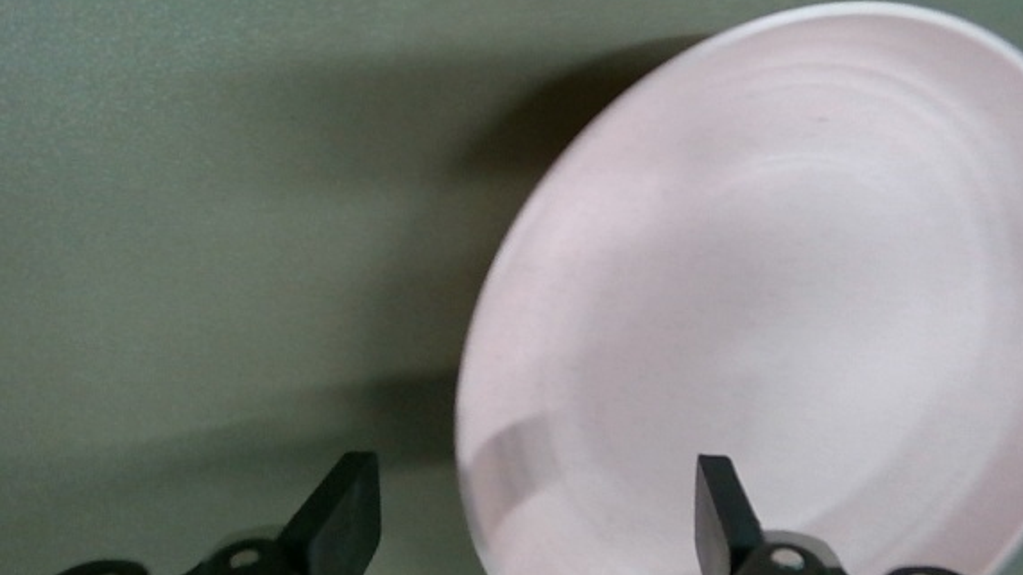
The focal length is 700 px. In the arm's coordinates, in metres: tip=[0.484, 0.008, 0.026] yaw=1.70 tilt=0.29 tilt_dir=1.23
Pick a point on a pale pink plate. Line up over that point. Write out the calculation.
Pale pink plate: at (789, 328)
Spot straight below the gripper: (519, 463)
Gap right in the image ≈ 0.083 m
Gap up in the image ≈ 0.027 m
Image right, in the arm's axes = (cos(yaw), sin(yaw)) = (cos(1.70), sin(1.70)) = (-0.129, 0.992)
Image up, in the arm's axes = (-sin(yaw), cos(yaw)) = (-0.992, -0.129)
Move = gap right · image right + gap up · image up = 0.083 · (-0.129, 0.992) + 0.027 · (-0.992, -0.129) = (-0.037, 0.079) m
Target = tip + move = (0.484, 0.008) + (-0.037, 0.079) = (0.447, 0.087) m
Length of the move = √((-0.037)² + 0.079²) = 0.087 m
Already lined up (within 0.02 m)? 0.087 ≥ 0.02, so no
